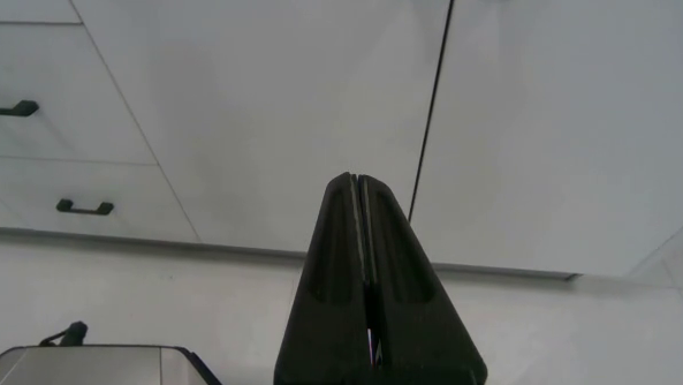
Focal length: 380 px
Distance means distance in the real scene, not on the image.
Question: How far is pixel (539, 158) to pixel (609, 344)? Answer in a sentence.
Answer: The distance of pixel (539, 158) from pixel (609, 344) is about 45.0 cm.

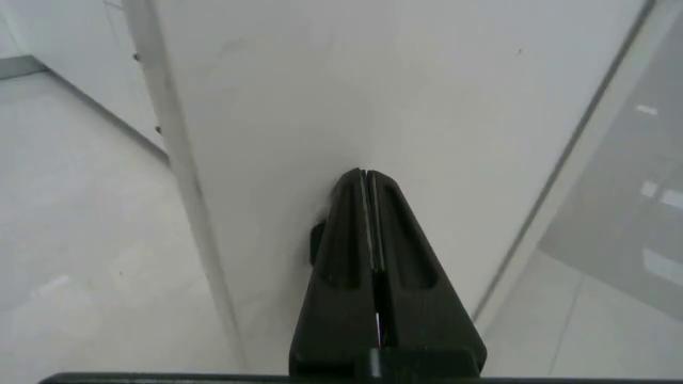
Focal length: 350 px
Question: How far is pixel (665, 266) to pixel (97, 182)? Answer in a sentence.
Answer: The distance of pixel (665, 266) from pixel (97, 182) is about 176.7 cm.

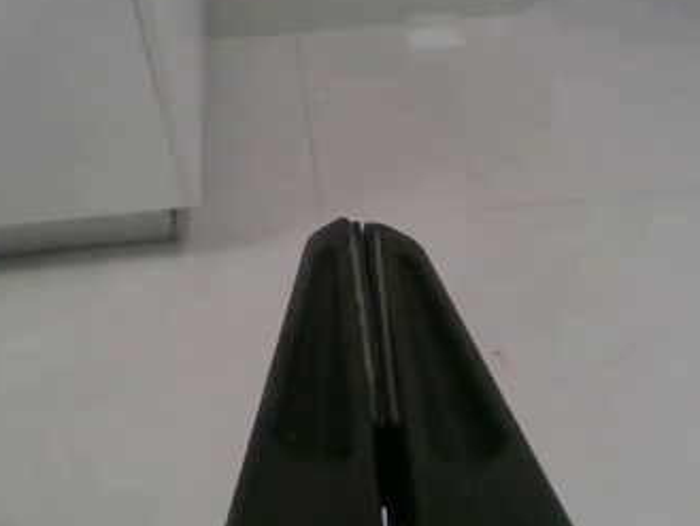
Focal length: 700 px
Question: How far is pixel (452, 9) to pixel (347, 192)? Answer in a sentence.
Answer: The distance of pixel (452, 9) from pixel (347, 192) is about 57.2 cm.

